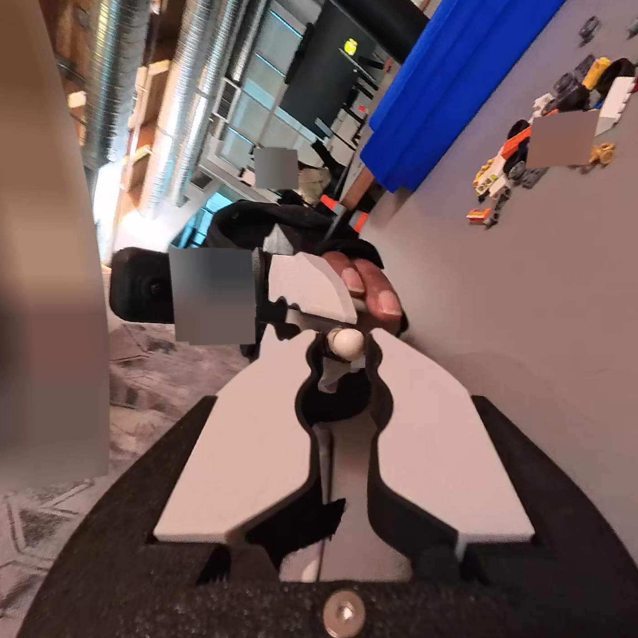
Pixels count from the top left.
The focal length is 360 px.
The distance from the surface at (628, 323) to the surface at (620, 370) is 0.024 metres.
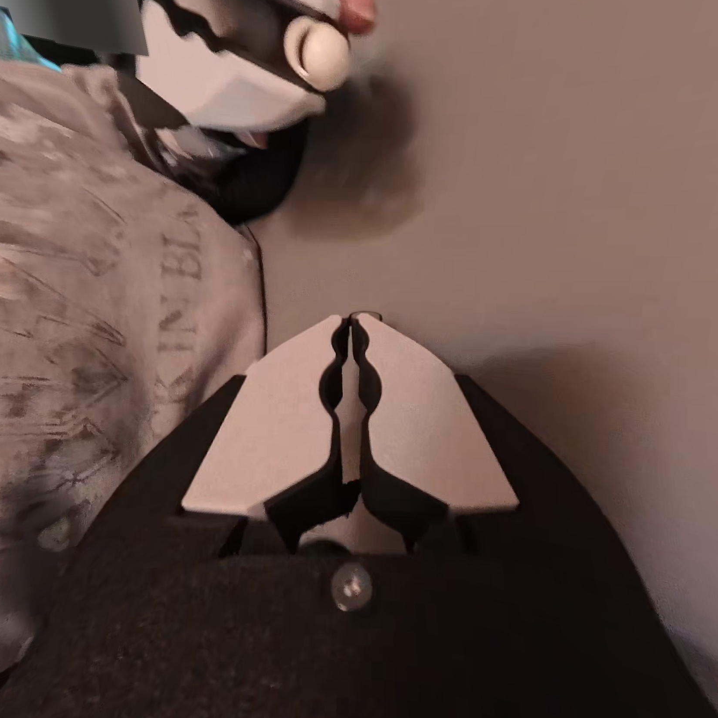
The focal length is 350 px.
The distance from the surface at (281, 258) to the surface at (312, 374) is 0.197 metres.
